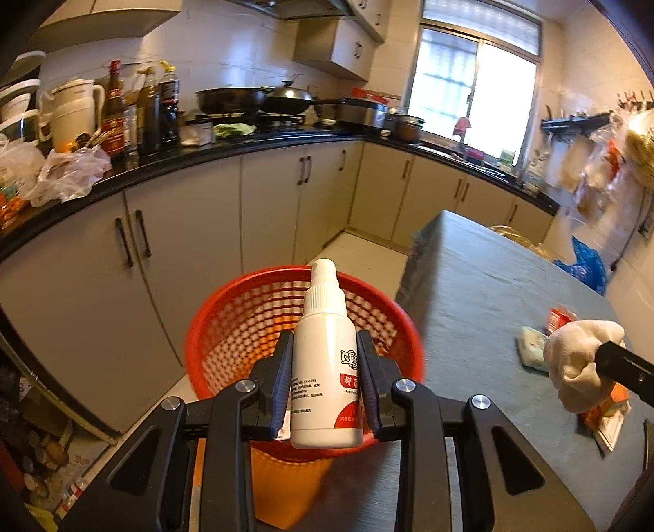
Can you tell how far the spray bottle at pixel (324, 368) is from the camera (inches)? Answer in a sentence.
Looking through the camera, the spray bottle at pixel (324, 368) is about 3.7in away.
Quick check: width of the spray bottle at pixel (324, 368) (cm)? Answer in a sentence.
The spray bottle at pixel (324, 368) is approximately 2.7cm in width.
